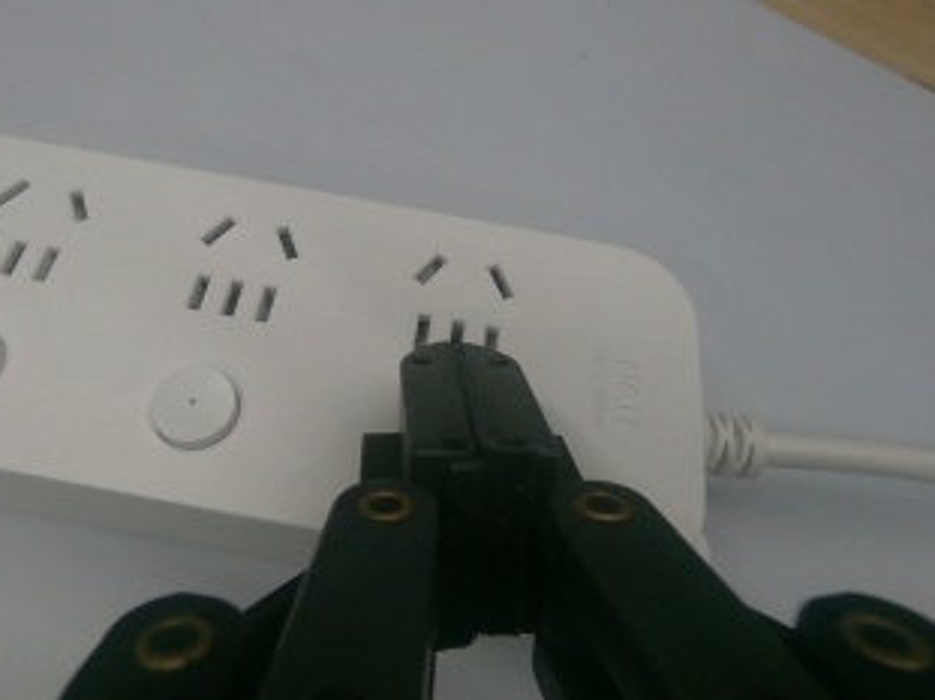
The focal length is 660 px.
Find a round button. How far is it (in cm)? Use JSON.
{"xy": [196, 398], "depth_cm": 11.0}
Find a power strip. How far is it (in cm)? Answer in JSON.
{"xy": [73, 334], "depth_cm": 11.5}
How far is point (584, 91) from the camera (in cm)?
19.8
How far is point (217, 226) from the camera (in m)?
0.128
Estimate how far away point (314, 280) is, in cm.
12.3
